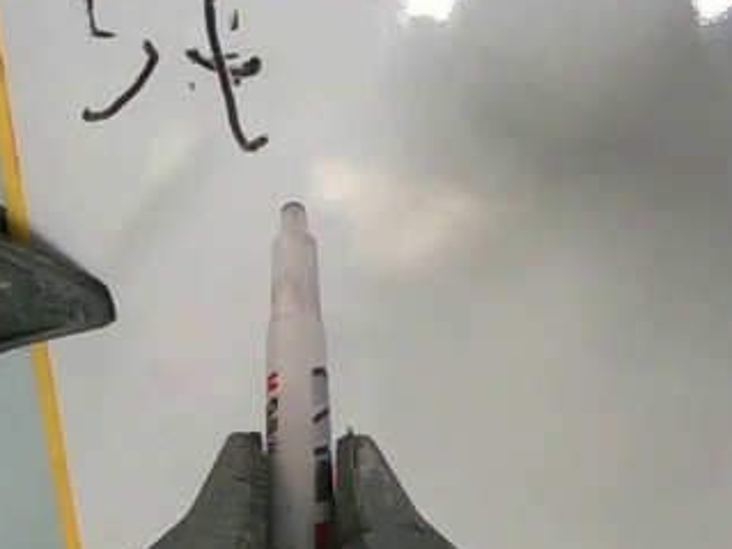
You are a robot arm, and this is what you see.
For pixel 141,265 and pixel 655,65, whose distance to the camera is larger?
Pixel 141,265, it's more distant.
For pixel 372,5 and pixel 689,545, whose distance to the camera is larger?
Pixel 689,545, it's more distant.
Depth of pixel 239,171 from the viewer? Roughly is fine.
It's roughly 11 inches from the lens.
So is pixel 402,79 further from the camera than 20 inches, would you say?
no
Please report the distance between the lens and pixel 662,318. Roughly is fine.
About 11 inches.
